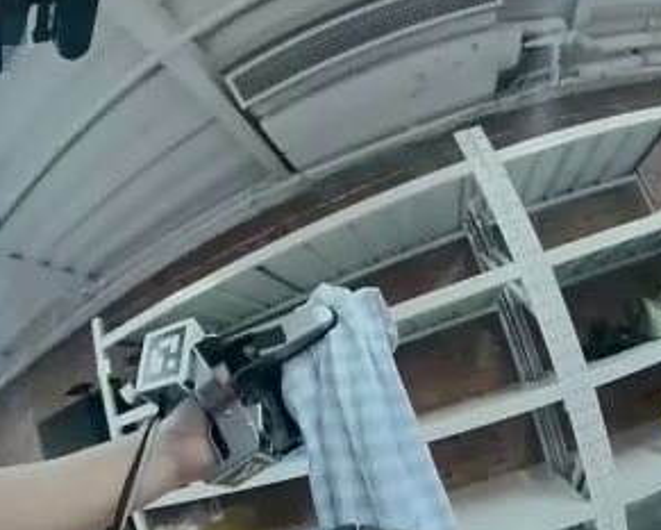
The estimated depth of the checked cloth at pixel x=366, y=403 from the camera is 26.2 cm.
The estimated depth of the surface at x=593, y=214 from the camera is 165.0 cm.
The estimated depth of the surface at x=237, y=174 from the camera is 249.9 cm.
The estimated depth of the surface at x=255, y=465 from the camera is 27.4 cm.
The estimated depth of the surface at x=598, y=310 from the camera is 148.2 cm.
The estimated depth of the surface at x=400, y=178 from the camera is 210.8 cm.
